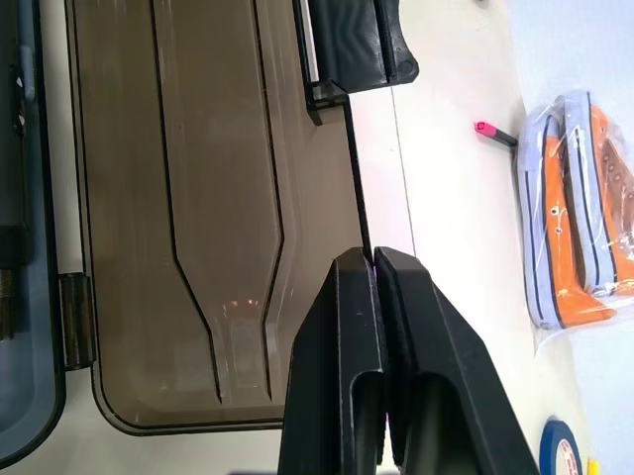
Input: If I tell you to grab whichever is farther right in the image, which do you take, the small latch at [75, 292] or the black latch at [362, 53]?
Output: The black latch
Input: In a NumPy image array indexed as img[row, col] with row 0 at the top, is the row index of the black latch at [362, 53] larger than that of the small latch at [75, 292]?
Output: No
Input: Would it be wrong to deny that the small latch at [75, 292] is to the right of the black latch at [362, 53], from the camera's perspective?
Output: No
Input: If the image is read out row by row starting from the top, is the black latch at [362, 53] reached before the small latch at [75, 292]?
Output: Yes
